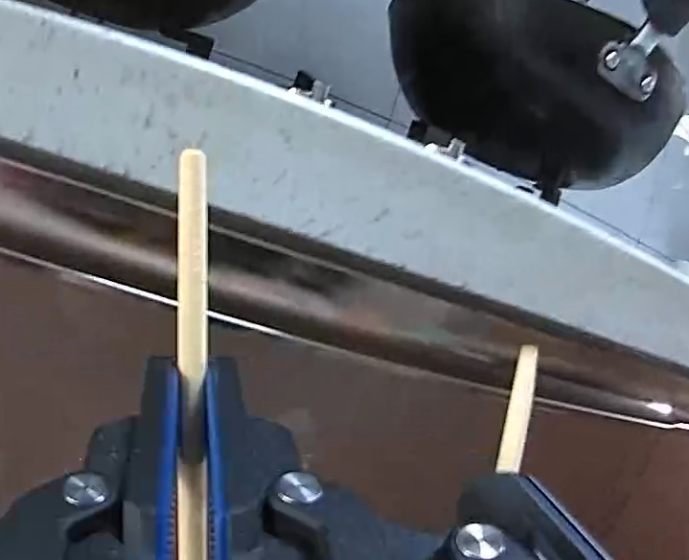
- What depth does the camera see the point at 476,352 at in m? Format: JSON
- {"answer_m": 0.251}
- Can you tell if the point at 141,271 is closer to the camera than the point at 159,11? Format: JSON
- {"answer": true}
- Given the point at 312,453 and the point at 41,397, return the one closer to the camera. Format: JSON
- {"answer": "point at 41,397"}
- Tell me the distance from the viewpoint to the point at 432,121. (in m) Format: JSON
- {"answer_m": 0.547}
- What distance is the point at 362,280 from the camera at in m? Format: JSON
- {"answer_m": 0.221}
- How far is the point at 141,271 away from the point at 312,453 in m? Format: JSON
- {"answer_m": 0.105}
